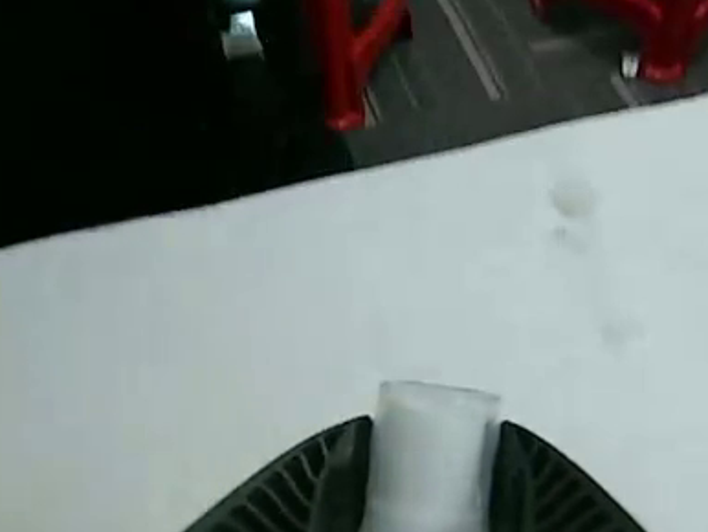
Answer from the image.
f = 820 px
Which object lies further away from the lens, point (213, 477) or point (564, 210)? Point (564, 210)
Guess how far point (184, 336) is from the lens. Roughly 0.434 m
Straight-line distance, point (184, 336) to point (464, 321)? Roughly 0.144 m
